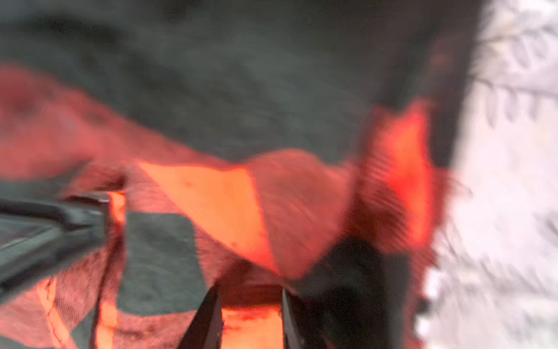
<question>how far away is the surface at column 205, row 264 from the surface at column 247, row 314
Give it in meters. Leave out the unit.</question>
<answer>0.027</answer>
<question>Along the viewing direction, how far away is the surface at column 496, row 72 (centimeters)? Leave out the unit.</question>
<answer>6.9</answer>
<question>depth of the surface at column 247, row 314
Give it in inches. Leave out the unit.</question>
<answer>4.2</answer>
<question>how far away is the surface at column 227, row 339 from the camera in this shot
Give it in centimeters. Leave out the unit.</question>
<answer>10.9</answer>
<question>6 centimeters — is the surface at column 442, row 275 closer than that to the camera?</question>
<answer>No</answer>
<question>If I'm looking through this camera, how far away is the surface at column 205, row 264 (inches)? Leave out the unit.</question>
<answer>4.4</answer>
